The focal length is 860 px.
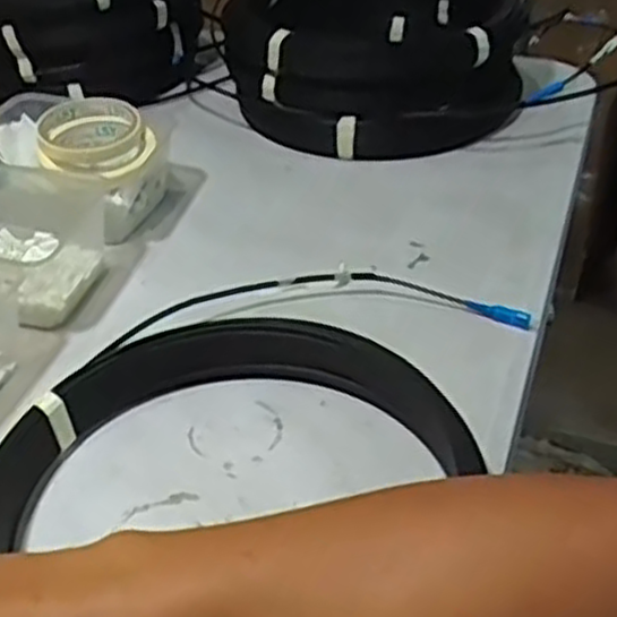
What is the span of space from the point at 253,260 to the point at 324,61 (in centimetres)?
19.0

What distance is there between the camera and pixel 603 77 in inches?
37.54

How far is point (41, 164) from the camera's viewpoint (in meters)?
0.69

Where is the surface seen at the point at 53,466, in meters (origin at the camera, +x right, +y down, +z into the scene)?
(-0.158, 0.099, 0.526)

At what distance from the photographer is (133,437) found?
54.4 centimetres

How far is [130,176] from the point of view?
2.330 feet

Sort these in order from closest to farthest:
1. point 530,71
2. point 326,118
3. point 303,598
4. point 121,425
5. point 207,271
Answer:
point 303,598 → point 121,425 → point 207,271 → point 326,118 → point 530,71

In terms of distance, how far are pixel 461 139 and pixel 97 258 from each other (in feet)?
1.15

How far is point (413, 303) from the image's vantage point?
2.052ft

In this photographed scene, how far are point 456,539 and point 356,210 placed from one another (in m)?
0.40

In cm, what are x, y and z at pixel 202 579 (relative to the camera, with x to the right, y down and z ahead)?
(-4.2, 10.7, 33.8)

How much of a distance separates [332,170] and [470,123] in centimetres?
13.6

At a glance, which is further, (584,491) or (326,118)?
(326,118)

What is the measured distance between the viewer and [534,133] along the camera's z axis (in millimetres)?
820

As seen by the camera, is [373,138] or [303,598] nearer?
[303,598]

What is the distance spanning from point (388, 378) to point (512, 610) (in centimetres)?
22.0

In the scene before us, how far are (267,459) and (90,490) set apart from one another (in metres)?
0.11

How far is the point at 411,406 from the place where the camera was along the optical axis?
1.730ft

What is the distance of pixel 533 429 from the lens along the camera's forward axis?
1478 millimetres

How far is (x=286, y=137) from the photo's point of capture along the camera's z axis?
827 millimetres

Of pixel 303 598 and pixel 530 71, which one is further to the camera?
pixel 530 71

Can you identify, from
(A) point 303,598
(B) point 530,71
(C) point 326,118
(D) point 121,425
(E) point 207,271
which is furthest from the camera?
(B) point 530,71

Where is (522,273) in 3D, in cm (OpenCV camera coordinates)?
(17.0, -2.8, 69.8)
